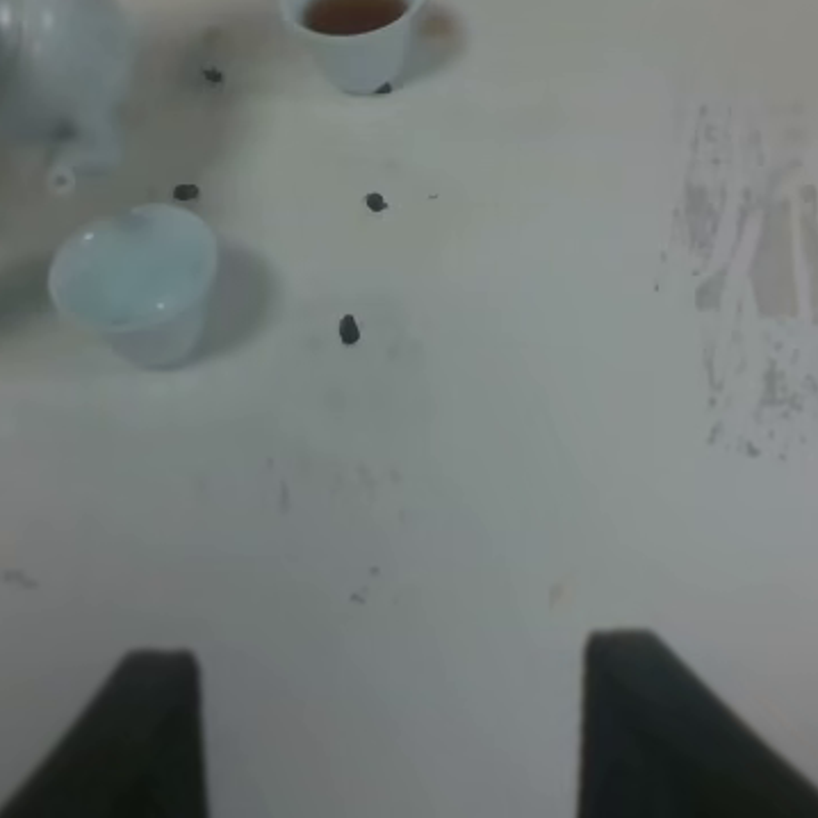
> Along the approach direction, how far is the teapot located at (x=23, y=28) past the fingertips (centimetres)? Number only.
31.4
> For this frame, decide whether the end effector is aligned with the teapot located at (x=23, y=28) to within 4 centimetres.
No.
